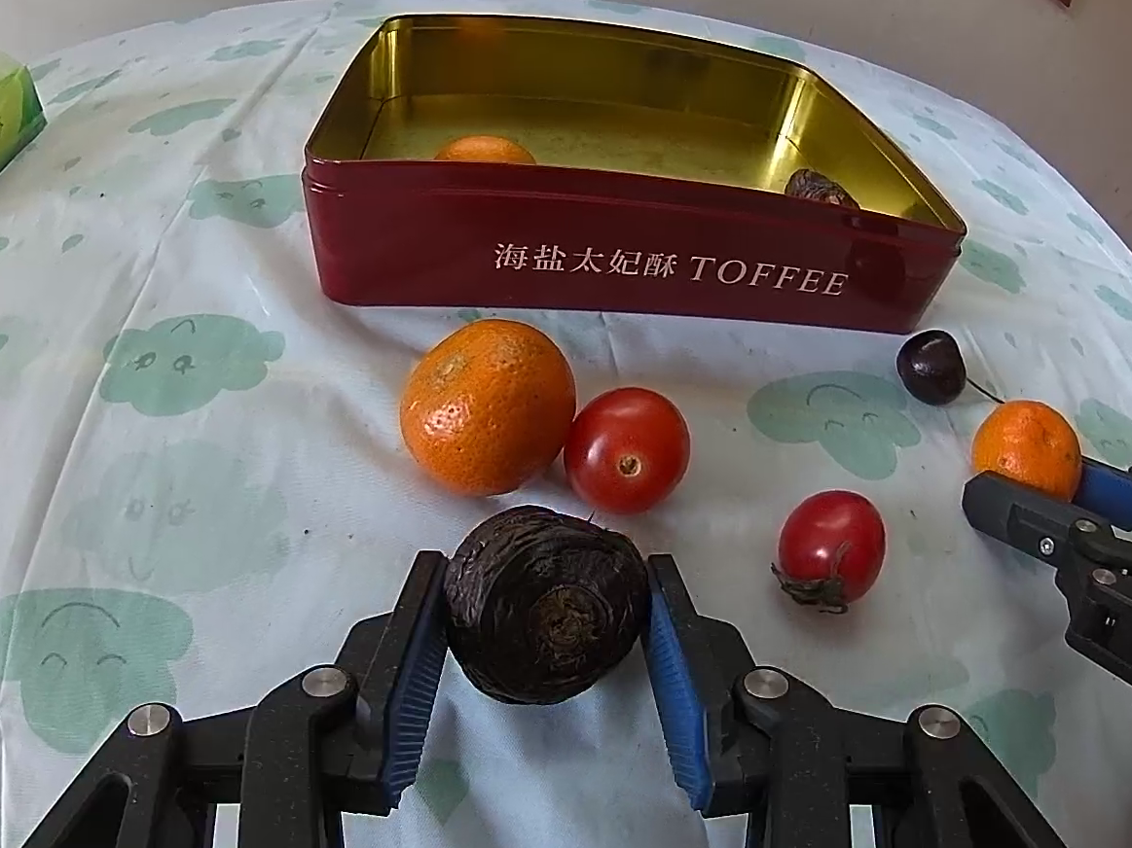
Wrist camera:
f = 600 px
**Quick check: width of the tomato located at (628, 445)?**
3 centimeters

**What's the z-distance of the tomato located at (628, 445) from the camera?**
13 centimeters

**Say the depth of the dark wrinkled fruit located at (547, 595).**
10 centimeters

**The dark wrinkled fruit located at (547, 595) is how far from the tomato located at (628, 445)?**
4 centimeters

